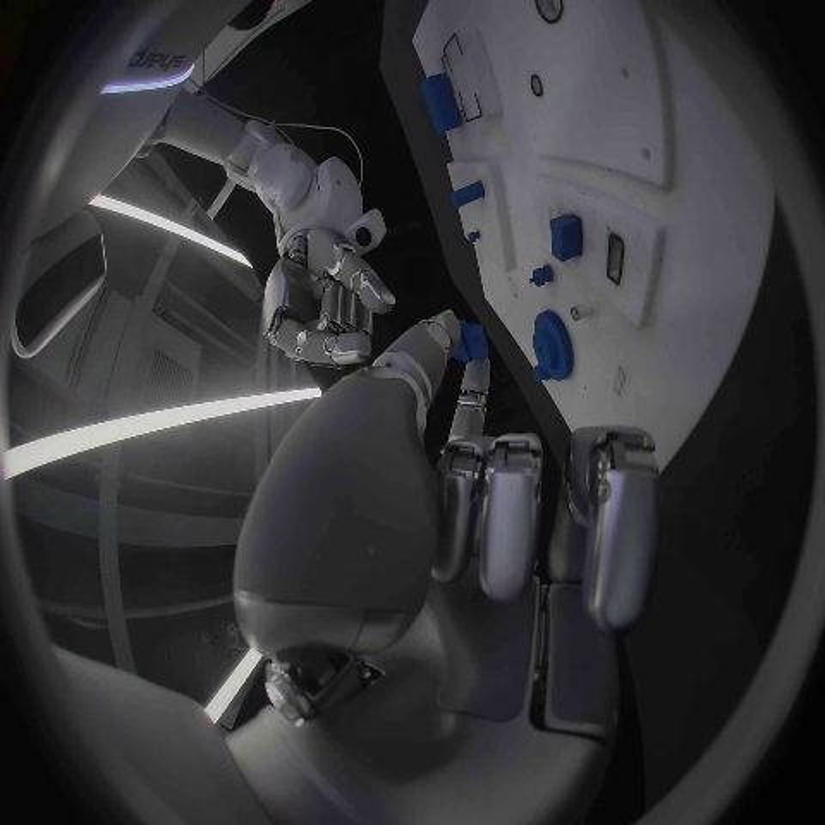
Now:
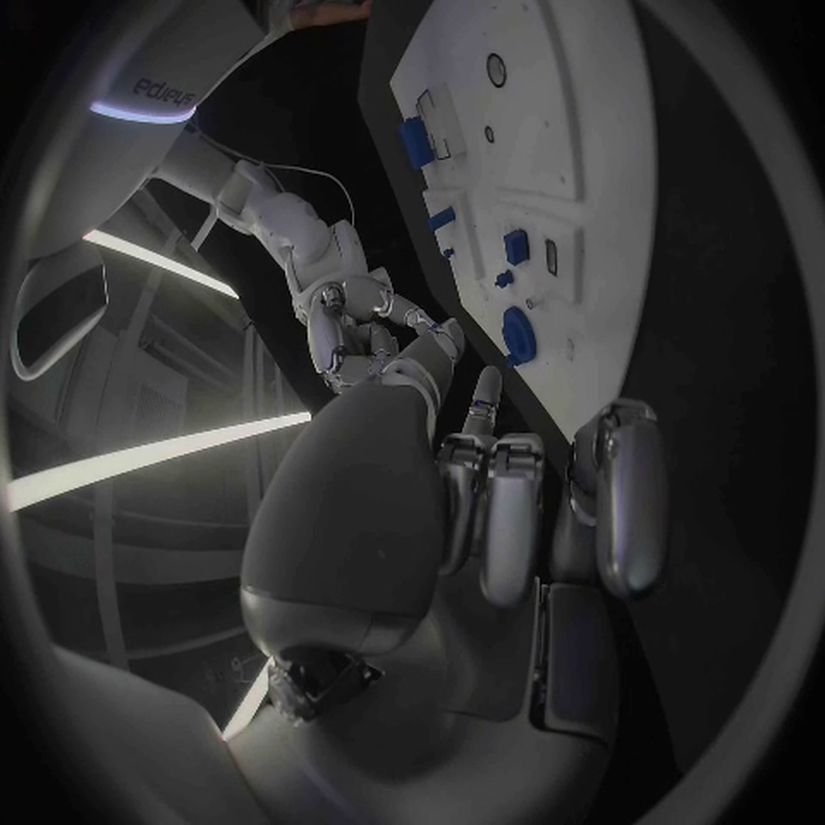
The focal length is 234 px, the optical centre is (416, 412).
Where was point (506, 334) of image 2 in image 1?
[537, 342]
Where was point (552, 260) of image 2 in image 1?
[616, 263]
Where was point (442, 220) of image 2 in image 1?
[468, 196]
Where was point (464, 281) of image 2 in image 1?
[490, 271]
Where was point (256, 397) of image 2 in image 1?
[270, 369]
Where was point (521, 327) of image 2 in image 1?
[557, 337]
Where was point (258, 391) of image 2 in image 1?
[272, 362]
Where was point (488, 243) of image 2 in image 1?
[525, 228]
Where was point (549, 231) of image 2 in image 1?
[616, 222]
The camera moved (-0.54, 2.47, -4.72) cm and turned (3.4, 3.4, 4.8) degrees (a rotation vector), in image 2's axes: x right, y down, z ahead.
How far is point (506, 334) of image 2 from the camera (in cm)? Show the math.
In image 1: (537, 342)
Lens distortion: too large to triangulate
Depth by eye ≈ 28.1 cm
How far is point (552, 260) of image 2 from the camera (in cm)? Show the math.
In image 1: (616, 263)
Lens distortion: too large to triangulate
Depth by eye ≈ 15.0 cm
